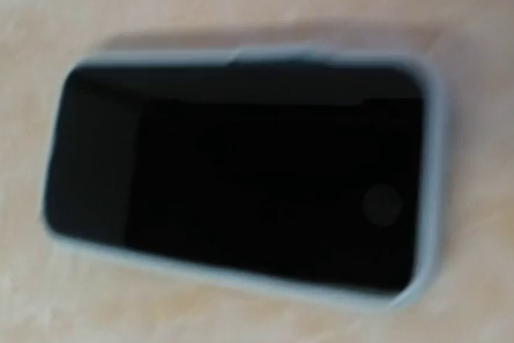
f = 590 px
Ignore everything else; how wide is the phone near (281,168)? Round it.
8 centimetres
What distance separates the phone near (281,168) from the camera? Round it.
18 centimetres
